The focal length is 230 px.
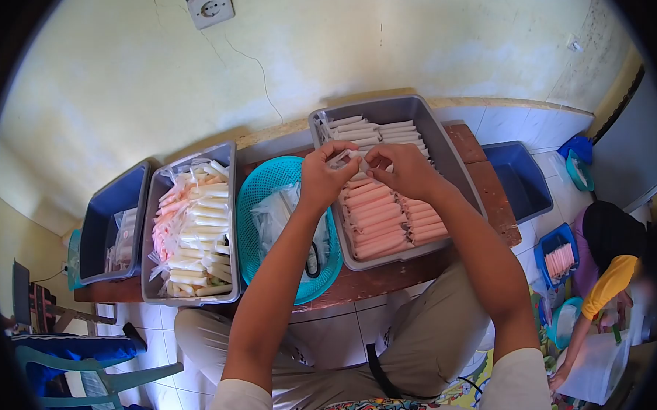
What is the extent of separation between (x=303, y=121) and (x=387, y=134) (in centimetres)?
24.1

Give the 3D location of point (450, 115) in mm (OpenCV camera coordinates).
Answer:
(401, -303, 629)

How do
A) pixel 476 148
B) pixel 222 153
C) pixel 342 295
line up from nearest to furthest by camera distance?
pixel 342 295 → pixel 222 153 → pixel 476 148

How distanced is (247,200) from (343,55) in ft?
1.361

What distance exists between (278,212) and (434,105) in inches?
22.29

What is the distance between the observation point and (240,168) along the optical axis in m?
0.649

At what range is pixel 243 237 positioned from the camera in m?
0.463

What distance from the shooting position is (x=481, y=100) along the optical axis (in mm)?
599

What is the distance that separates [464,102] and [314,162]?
2.012ft

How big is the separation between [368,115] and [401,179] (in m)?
0.280

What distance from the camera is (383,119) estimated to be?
0.563m

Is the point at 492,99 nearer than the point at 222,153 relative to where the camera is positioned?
No

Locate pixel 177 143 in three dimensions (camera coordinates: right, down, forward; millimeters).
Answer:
(-463, -194, 562)

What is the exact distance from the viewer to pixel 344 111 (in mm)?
525

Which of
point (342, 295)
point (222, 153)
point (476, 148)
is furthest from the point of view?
point (476, 148)

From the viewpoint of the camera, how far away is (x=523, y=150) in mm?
768

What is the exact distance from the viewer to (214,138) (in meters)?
0.599

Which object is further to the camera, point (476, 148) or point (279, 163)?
point (476, 148)

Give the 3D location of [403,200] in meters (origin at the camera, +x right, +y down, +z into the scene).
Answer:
(0.175, -0.011, 0.512)

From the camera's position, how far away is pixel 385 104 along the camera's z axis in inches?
20.79

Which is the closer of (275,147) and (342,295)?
(342,295)

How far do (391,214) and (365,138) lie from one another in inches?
7.45

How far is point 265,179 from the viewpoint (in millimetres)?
525
